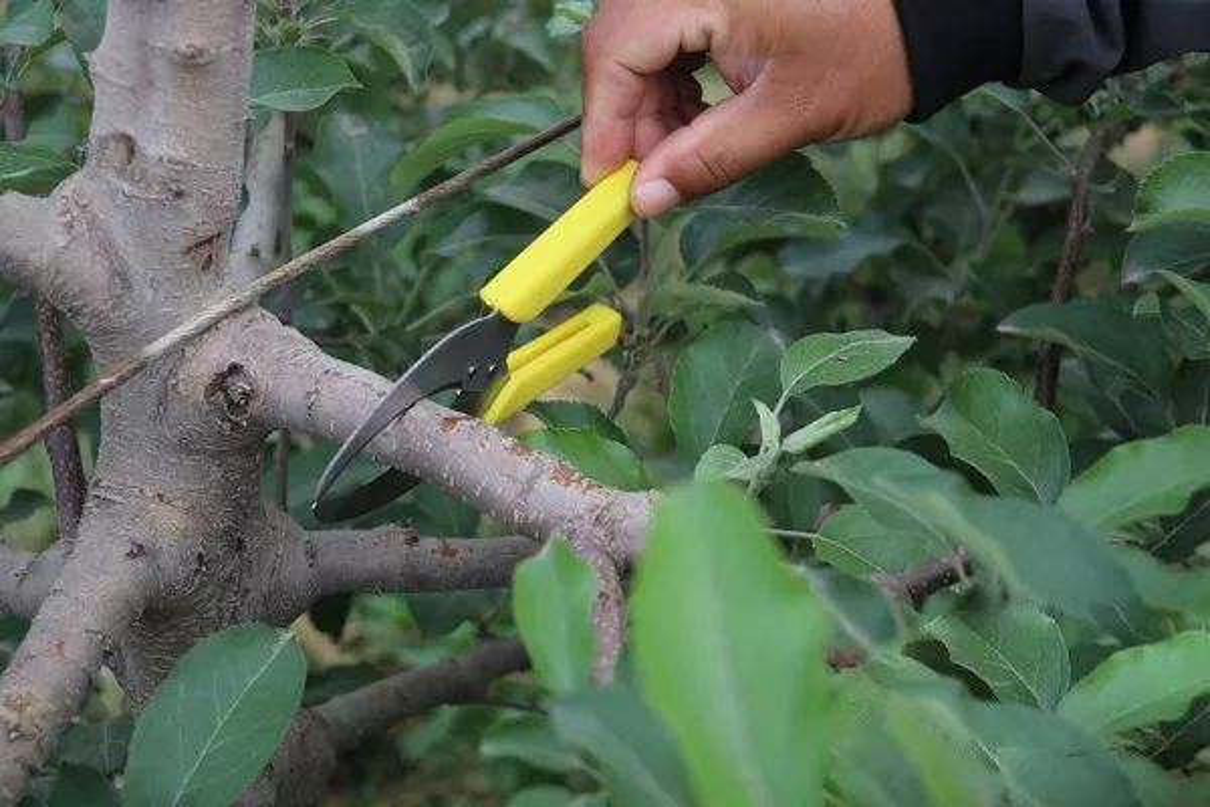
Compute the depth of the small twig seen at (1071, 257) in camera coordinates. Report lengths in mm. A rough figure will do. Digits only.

1184

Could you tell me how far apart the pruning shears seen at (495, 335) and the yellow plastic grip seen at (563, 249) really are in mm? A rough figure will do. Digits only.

46

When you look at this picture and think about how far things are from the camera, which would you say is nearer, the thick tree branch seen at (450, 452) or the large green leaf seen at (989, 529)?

large green leaf

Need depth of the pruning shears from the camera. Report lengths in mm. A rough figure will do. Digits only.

963

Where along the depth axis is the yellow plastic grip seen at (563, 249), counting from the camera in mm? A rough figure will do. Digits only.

978

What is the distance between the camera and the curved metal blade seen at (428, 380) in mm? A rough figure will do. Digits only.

936

